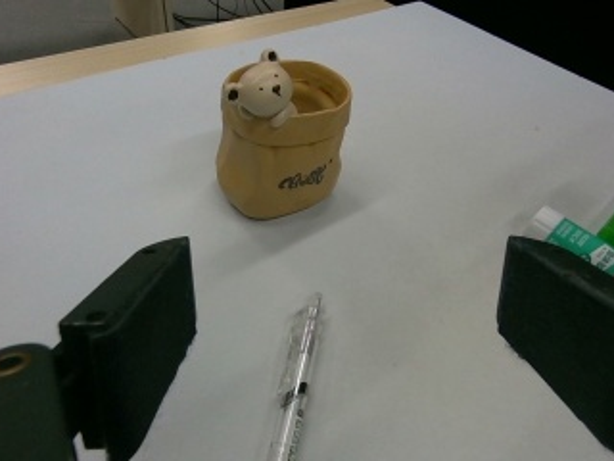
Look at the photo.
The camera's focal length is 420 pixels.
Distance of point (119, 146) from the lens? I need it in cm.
roughly 31.5 cm

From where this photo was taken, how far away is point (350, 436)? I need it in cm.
roughly 19.1 cm

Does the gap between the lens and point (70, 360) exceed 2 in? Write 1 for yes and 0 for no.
1

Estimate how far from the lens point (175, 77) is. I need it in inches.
roughly 15.4 in

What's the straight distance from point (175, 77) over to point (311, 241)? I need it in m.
roughly 0.230 m

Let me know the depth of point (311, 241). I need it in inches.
roughly 10.7 in

